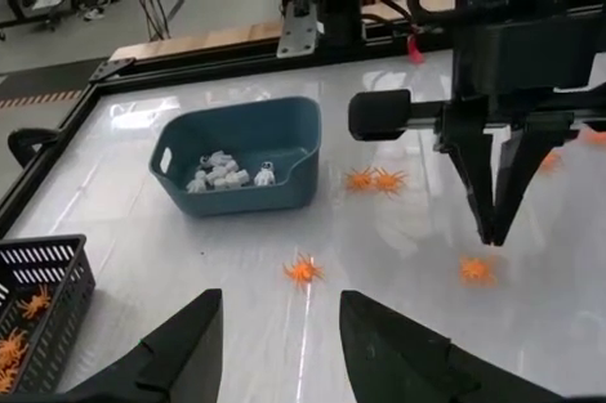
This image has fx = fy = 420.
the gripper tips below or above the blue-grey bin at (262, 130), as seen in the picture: below
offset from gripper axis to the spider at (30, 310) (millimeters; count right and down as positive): [-198, 130]
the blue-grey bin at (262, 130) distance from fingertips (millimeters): 340
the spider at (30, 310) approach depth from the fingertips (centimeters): 22.1
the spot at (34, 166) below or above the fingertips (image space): above
